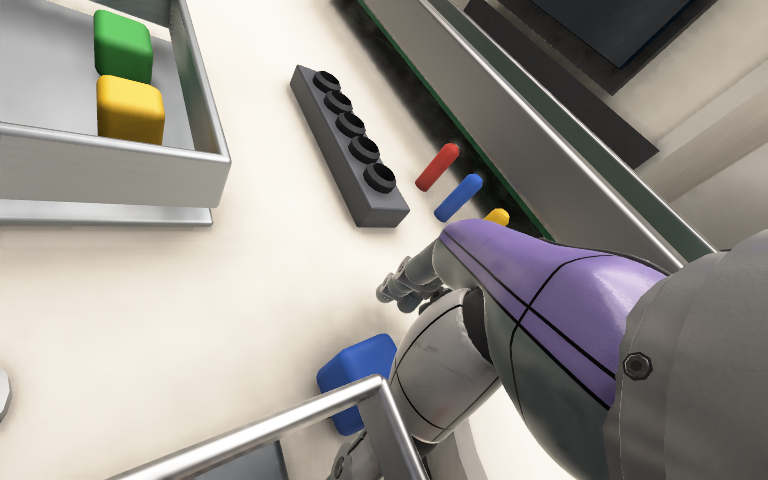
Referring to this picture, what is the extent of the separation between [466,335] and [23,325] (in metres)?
0.177

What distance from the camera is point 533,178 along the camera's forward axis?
32.6 cm

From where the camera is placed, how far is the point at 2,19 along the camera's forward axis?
0.211 meters

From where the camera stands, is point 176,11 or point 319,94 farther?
point 319,94

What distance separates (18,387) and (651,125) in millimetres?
1613

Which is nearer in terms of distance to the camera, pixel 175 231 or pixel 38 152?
pixel 38 152

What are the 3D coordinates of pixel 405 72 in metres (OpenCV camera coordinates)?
(0.048, -0.372, 0.701)

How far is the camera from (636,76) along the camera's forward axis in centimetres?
119.8

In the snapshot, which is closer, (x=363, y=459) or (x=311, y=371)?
(x=363, y=459)

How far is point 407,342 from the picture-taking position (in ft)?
0.315

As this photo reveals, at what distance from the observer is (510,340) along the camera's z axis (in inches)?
2.65

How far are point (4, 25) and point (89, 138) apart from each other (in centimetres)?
17.7

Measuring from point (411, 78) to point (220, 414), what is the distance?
716 millimetres

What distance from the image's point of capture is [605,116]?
3.961 ft

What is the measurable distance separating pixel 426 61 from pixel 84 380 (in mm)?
462

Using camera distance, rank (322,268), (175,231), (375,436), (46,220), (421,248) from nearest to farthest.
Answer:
(375,436) → (46,220) → (175,231) → (322,268) → (421,248)

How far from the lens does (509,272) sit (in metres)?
0.079

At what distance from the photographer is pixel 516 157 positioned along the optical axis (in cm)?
33.9

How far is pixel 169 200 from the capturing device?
0.173m

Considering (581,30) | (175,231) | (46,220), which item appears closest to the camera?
(46,220)

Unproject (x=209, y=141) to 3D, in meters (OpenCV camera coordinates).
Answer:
(-0.100, -0.057, 0.181)

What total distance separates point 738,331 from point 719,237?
2.972m

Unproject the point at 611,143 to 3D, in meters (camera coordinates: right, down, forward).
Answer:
(0.861, -0.365, 1.195)
